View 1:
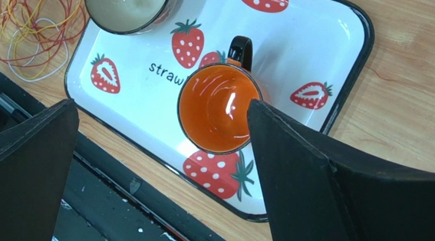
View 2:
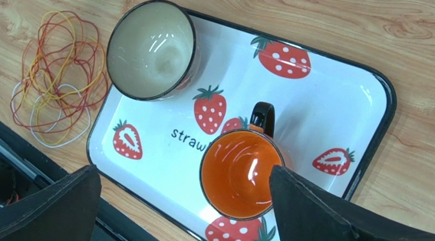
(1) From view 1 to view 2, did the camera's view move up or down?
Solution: up
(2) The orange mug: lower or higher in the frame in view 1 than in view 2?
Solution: higher
